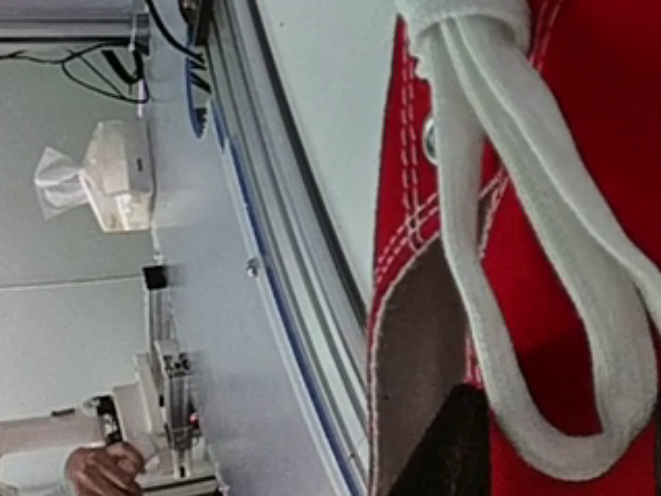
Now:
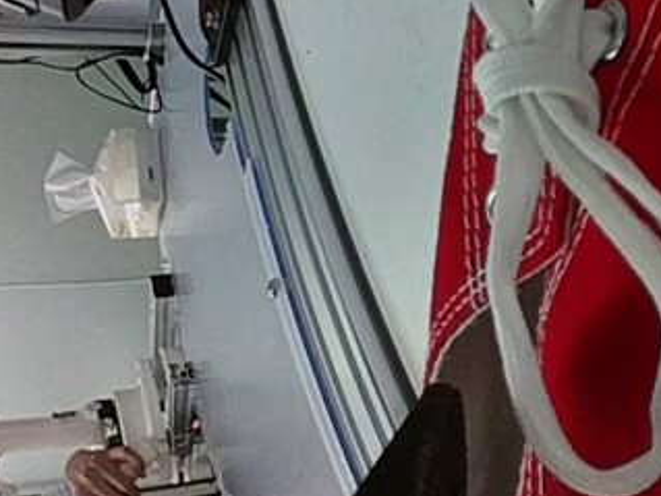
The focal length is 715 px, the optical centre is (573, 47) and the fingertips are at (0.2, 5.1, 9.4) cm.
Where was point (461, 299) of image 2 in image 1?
[399, 241]
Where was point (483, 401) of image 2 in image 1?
[435, 359]
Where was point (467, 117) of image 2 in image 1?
[404, 47]
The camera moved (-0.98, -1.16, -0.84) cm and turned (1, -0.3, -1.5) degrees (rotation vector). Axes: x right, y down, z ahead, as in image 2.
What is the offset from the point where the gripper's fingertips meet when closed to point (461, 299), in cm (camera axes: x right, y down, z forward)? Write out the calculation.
In image 1: (399, 241)
Lens distortion: significant, but it mostly cancels in the depth
Corrected for the turn = (399, 241) rotated by (-1, 0.3, 1.5) degrees = (397, 250)
Disparity in x = 397 - 461 = -64 px
Pixels from centre = 397 - 573 = -176 px
Depth = (focal length × move right - pixels from centre × move ahead) / disparity = (715 × (-0.98) - (-176) × (-0.84)) / (-64) = (-700.7 - 147.84) / (-64) = -848.54 / (-64) = 13.3 cm
Right of the camera ≈ -2.2 cm
Down from the camera ≈ 4.9 cm
Offset = (right, down, depth) - fingertips = (-2.2, 4.9, 13.3) - (0.2, 5.1, 9.4) = (-2.4, -0.2, 3.9) cm
Between the fingers? no
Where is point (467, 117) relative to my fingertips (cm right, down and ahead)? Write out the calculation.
In image 1: (404, 47)
Lens distortion: small
Corrected for the turn = (404, 47) rotated by (-1, 0.3, 1.5) degrees = (408, 55)
Disparity in y = 55 - 117 = -62 px
Pixels from centre = 55 - 47 = 8 px
Depth = (focal length × move down - pixels from centre × move ahead) / disparity = (715 × (-1.16) - 8 × (-0.84)) / (-62) = (-829.4 - (-6.72)) / (-62) = -822.68 / (-62) = 13.3 cm
Right of the camera = (x - centre x) × depth / focal length = (467 - 573) × 13.3 / 715 = -2.0 cm
Down from the camera = (y - centre y) × depth / focal length = (117 - 47) × 13.3 / 715 = 1.3 cm
Offset = (right, down, depth) - fingertips = (-2.0, 1.3, 13.3) - (0.2, 5.1, 9.4) = (-2.2, -3.8, 3.9) cm
Between the fingers? no
